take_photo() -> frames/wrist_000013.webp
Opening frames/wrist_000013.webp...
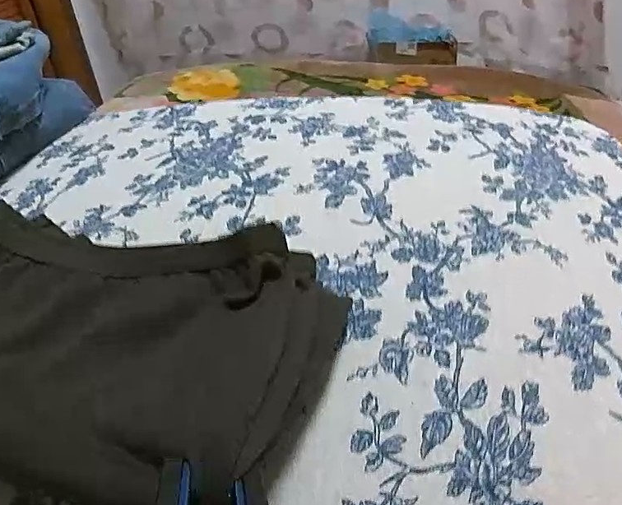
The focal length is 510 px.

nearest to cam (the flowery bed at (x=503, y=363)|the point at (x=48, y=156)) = The flowery bed at (x=503, y=363)
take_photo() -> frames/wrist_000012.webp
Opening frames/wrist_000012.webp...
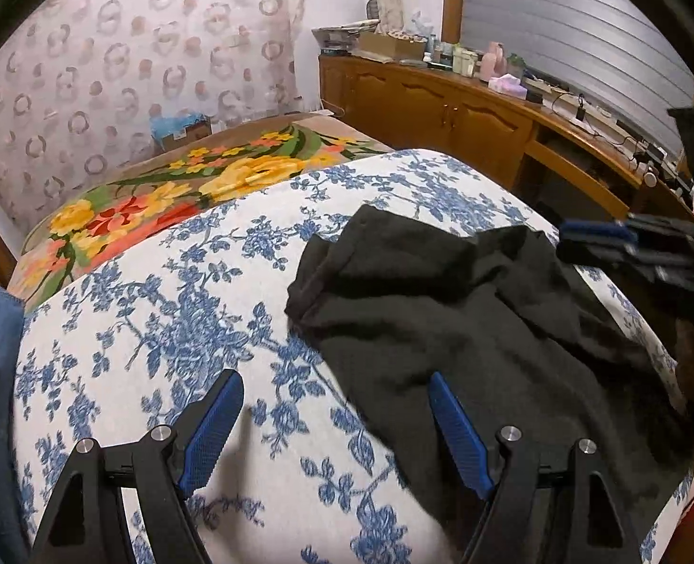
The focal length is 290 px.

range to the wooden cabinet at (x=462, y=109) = 107.1 centimeters
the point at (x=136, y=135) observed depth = 123.1 centimeters
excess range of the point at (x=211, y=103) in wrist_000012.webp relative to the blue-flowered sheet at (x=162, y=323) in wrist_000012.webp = 125.1 centimeters
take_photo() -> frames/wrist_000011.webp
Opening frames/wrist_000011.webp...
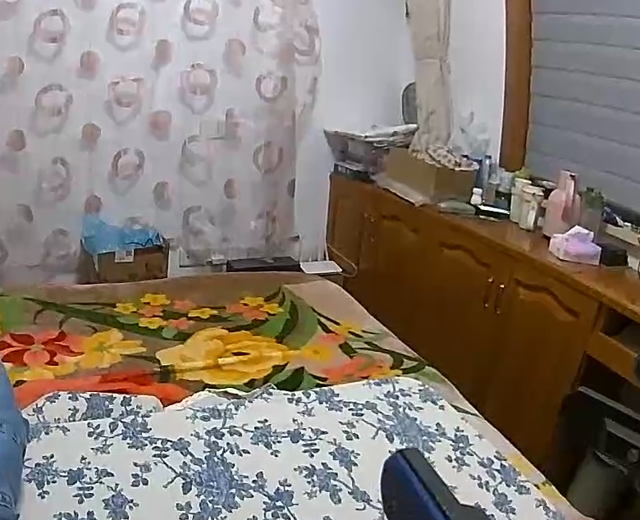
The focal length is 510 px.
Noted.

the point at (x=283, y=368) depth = 113.3 centimeters
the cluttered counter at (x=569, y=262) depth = 147.2 centimeters
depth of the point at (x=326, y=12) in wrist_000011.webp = 218.6 centimeters
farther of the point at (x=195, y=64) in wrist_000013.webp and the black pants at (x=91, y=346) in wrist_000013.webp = The point at (x=195, y=64) in wrist_000013.webp
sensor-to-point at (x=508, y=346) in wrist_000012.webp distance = 13.5 centimeters
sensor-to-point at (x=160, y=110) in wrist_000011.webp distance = 197.7 centimeters
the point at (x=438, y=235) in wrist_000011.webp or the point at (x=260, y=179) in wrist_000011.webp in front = The point at (x=438, y=235) in wrist_000011.webp
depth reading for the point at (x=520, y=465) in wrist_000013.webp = 15.6 centimeters
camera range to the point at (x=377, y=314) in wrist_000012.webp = 14.0 centimeters
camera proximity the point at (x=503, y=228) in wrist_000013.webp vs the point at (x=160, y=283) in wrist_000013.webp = The point at (x=160, y=283) in wrist_000013.webp
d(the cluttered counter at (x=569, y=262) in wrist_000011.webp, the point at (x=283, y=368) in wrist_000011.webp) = 97.4 centimeters
